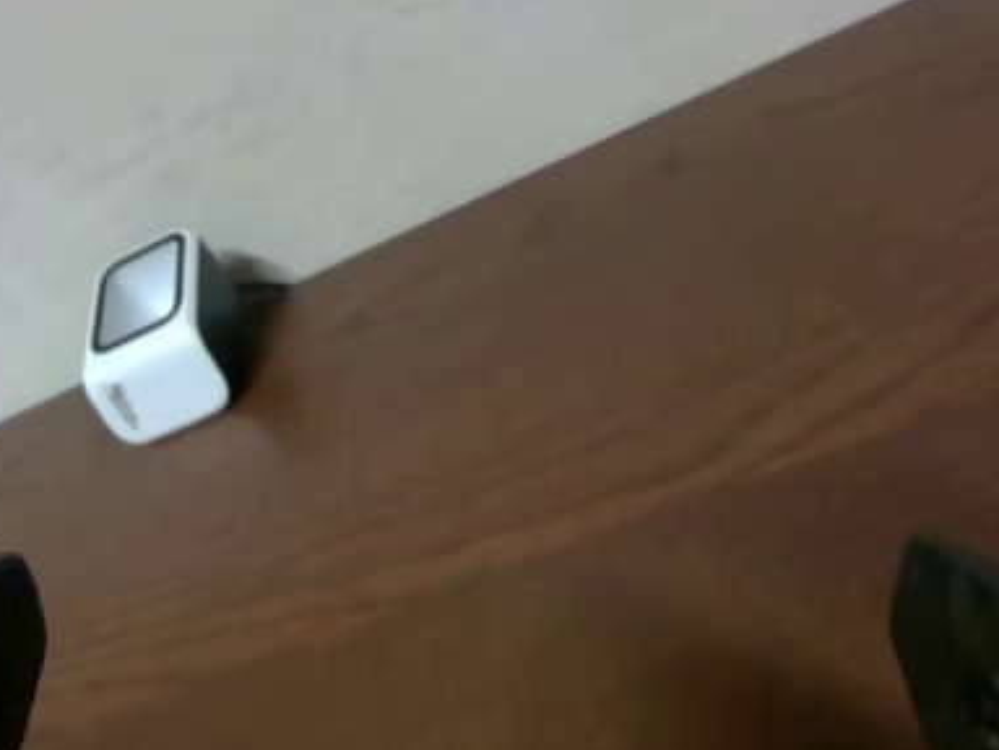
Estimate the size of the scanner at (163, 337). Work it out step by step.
Actual size ≈ 11.4 cm
Edges: (84, 377), (240, 299)
Apparent size = √((240 − 84)² + (377 − 299)²) = 174 px
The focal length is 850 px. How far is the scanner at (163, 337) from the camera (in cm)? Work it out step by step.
Depth = focal length × actual size / apparent size = 850 × 11.4 / 174 = 55.7 cm
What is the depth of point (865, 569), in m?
0.257
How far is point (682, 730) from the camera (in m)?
0.244
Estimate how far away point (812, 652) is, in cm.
24.4
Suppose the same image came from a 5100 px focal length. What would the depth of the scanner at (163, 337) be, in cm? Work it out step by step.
Depth = focal length × actual size / apparent size = 5100 × 11.4 / 174 = 334.1 cm
